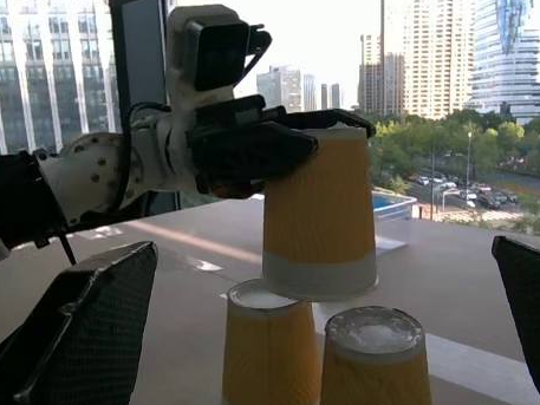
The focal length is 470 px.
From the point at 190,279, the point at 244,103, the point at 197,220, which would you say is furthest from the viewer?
the point at 197,220

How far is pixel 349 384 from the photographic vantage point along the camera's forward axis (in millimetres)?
232

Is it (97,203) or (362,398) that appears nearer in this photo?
(362,398)

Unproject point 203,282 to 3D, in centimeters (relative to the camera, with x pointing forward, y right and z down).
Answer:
(55.9, -7.9, 9.6)

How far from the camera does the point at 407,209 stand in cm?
64.3

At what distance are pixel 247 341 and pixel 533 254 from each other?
0.224 m

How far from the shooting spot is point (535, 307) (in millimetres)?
84

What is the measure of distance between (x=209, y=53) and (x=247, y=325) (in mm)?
167

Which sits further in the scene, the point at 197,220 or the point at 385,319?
the point at 197,220

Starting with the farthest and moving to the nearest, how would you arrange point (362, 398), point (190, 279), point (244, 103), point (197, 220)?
1. point (197, 220)
2. point (190, 279)
3. point (244, 103)
4. point (362, 398)

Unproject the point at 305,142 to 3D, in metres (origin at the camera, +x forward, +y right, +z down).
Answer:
(0.244, 0.018, -0.031)

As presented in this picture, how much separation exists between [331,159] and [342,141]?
12 mm

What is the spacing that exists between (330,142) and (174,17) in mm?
125

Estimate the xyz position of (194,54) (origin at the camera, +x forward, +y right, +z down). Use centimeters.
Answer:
(28.3, -4.6, -8.9)

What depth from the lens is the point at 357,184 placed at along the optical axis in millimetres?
258

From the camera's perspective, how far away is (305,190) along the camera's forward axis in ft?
0.833

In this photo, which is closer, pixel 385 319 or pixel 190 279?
pixel 385 319

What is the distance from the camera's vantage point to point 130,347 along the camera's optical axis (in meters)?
0.083

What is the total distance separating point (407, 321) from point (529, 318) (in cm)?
16.7

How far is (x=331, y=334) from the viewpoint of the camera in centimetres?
24.5

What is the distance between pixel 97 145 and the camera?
1.106 ft

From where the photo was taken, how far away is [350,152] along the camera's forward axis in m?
0.253

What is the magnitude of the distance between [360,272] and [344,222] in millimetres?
30
